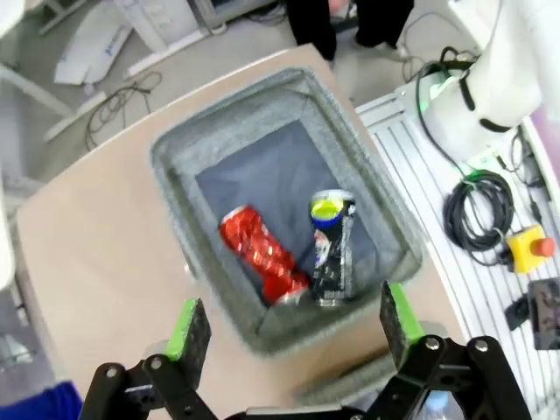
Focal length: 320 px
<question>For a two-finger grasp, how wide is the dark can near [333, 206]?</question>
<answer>39 mm.</answer>
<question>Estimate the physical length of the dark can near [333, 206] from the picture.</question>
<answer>129 mm.</answer>
